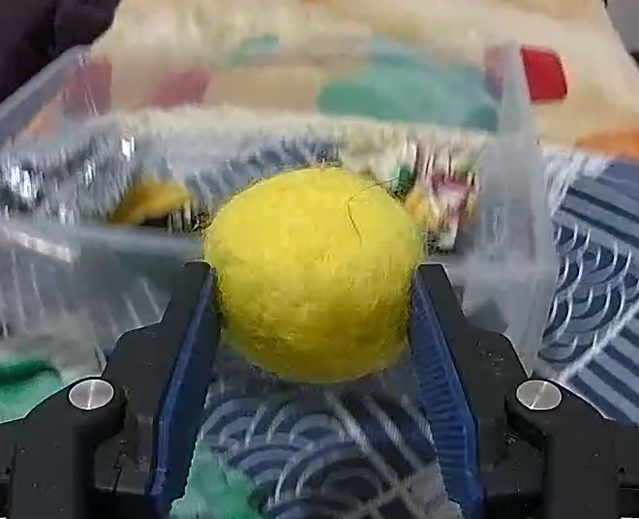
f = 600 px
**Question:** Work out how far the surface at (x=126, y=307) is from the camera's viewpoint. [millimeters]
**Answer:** Approximately 212 mm.

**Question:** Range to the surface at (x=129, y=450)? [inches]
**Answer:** 2.8 in from the camera.

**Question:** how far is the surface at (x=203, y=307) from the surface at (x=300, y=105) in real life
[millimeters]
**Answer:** The distance is about 311 mm.

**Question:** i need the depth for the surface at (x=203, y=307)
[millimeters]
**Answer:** 103 mm.

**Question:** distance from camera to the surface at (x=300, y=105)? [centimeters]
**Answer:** Maybe 39.3 cm.

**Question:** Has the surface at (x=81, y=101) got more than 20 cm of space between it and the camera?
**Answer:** yes

